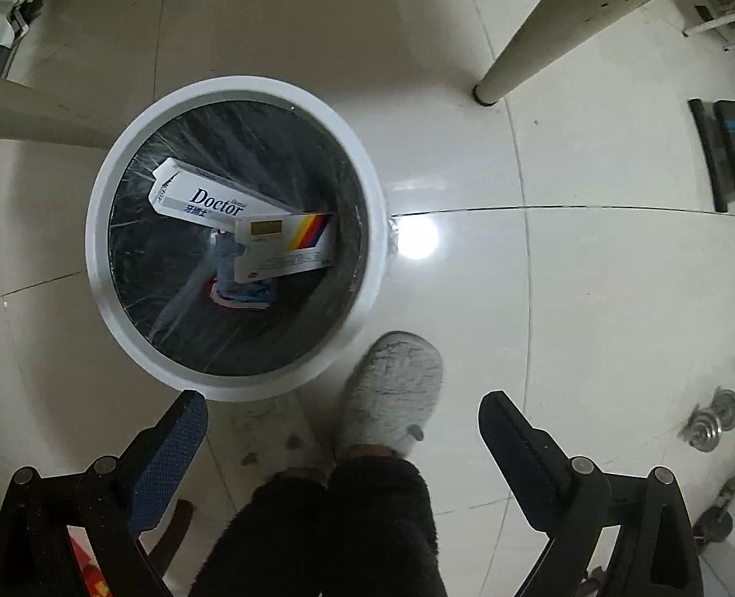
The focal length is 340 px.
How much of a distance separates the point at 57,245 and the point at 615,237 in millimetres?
815

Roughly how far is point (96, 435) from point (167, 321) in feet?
1.20

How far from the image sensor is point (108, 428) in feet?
1.28

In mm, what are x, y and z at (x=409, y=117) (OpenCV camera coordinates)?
(51, -204, 339)

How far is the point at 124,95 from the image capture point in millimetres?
306

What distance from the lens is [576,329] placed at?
1.273 feet

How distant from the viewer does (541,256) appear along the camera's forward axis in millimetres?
369

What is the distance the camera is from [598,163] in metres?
0.35

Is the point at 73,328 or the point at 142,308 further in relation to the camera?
the point at 73,328

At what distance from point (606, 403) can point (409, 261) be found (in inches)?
15.51

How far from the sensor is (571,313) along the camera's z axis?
15.12 inches

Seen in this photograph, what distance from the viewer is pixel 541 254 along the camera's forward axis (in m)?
0.37

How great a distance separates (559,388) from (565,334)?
0.254ft

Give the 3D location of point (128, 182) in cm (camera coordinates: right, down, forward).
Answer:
(-20.3, -10.0, 22.1)

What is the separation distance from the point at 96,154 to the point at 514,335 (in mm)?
613

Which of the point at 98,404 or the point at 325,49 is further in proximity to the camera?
the point at 98,404

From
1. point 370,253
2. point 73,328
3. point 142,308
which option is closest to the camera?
point 370,253

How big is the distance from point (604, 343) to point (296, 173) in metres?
0.46

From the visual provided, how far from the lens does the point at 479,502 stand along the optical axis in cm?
43.4

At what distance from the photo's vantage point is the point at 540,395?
15.66 inches

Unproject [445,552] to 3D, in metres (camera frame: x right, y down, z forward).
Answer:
(0.147, 0.442, 0.451)

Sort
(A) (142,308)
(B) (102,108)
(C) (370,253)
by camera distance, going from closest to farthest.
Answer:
1. (C) (370,253)
2. (A) (142,308)
3. (B) (102,108)

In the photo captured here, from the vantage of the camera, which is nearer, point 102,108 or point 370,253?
point 370,253
